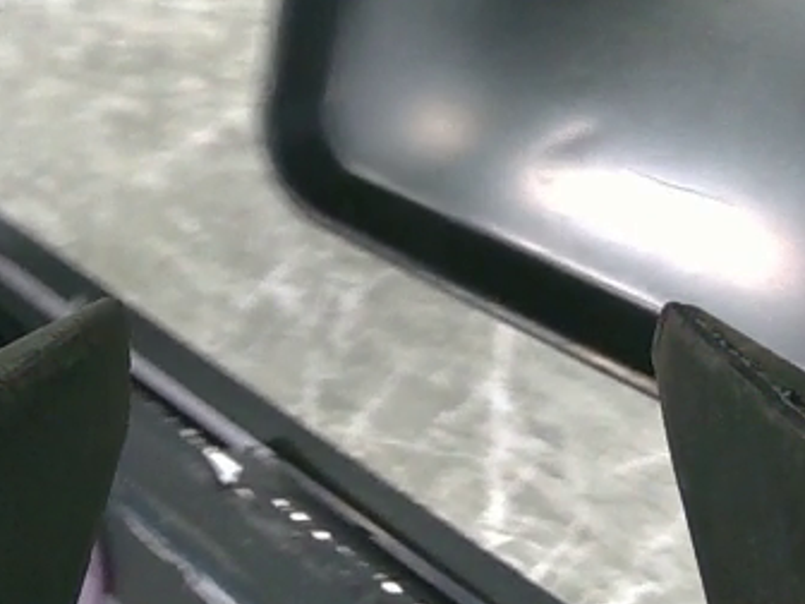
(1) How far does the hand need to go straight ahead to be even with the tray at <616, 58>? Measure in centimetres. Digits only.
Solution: 13.5
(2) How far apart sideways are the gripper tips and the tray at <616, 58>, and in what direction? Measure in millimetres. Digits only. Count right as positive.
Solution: +62
